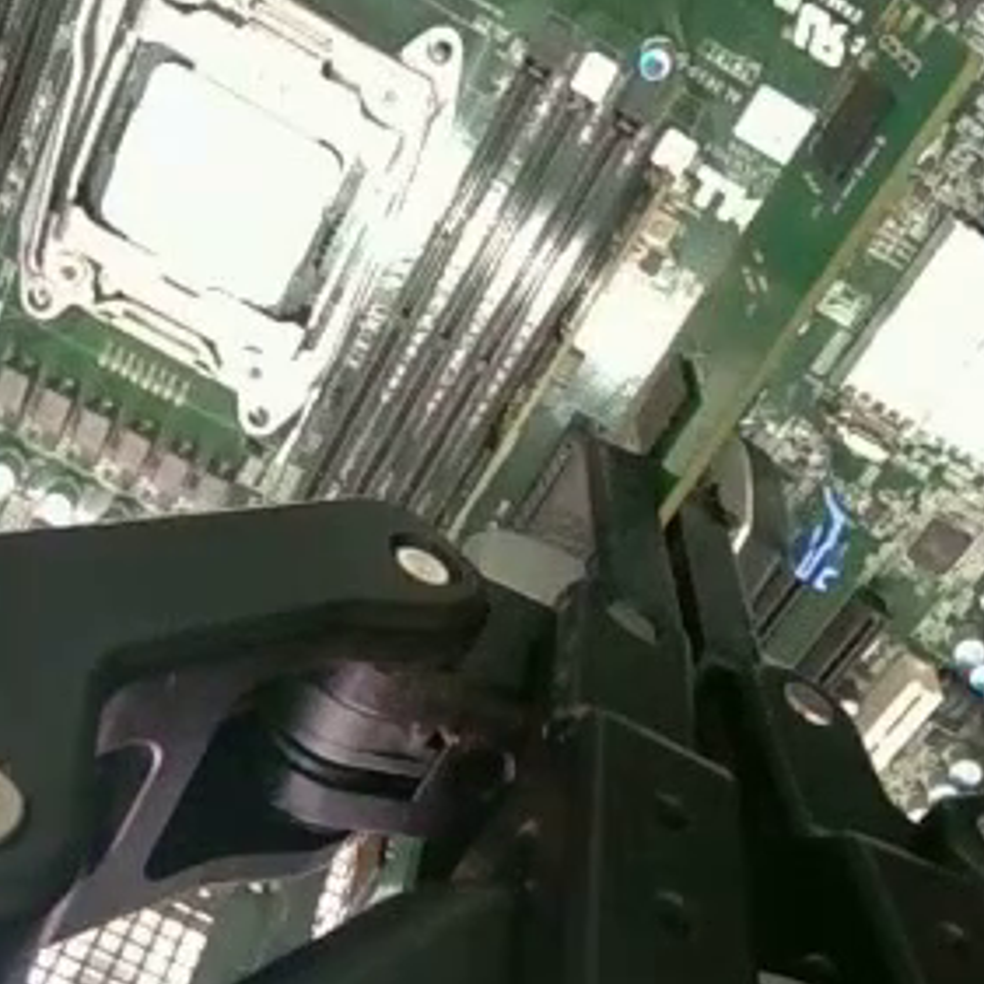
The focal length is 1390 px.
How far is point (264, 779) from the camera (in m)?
0.111
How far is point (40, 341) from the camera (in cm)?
32.3
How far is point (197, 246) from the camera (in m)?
0.301
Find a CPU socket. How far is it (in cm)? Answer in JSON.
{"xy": [236, 148], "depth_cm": 29.0}
